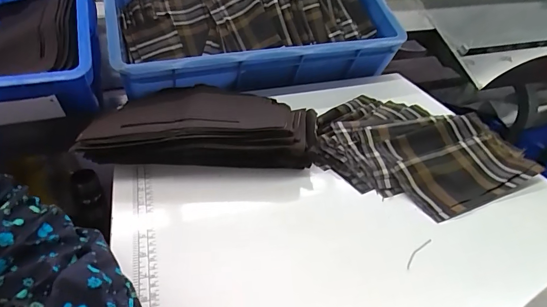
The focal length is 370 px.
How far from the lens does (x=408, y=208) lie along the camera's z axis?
0.44 m

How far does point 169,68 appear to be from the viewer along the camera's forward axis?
56.8cm

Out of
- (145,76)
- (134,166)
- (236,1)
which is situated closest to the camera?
(134,166)

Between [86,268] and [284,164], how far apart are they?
28.1 cm

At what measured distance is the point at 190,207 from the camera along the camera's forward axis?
0.43 m

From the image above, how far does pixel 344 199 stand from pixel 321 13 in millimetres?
406

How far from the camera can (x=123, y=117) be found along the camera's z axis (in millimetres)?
517

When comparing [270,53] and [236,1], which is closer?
[270,53]

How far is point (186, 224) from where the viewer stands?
420 mm

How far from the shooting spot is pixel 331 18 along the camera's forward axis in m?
0.71

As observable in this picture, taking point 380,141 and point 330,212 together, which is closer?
point 330,212

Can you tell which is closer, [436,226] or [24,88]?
[436,226]

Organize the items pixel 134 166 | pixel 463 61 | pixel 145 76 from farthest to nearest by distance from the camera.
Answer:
pixel 463 61 > pixel 145 76 > pixel 134 166

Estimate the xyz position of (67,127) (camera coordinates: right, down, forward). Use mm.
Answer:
(-337, -42, 588)

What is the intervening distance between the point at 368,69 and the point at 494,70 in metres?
0.45

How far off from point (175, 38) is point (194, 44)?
35 millimetres

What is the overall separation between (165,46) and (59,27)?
190 millimetres

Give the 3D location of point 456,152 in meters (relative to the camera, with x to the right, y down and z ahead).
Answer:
(0.243, -0.002, 0.504)

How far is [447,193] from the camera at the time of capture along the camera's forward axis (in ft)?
1.51

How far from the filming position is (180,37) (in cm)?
66.6

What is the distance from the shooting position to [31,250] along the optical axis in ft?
0.88

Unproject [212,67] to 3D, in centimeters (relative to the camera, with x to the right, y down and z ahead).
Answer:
(-10.0, -14.2, 60.4)

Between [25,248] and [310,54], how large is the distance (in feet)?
1.69
